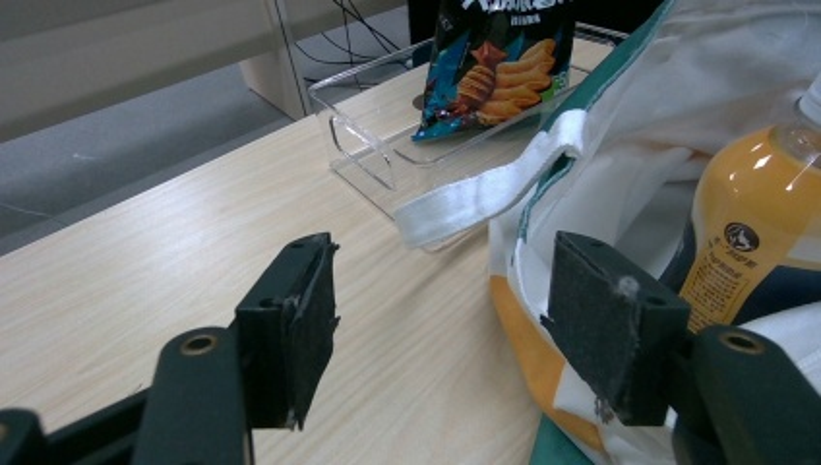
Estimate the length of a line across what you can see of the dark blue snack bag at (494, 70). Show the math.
Actual span ≈ 11.9 cm
Edge pixels: (428, 70), (566, 70)
Span in the image = 566 - 428 = 138 px
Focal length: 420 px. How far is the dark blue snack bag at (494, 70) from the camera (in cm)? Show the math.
Depth = focal length · actual span / span in the image = 420 · 11.9 / 138 = 36.2 cm
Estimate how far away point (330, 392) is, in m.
0.240
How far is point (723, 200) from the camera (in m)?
0.151
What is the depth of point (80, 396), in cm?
24.8
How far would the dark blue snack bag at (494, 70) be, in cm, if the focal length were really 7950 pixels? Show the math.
Depth = focal length · actual span / span in the image = 7950 · 11.9 / 138 = 685.5 cm
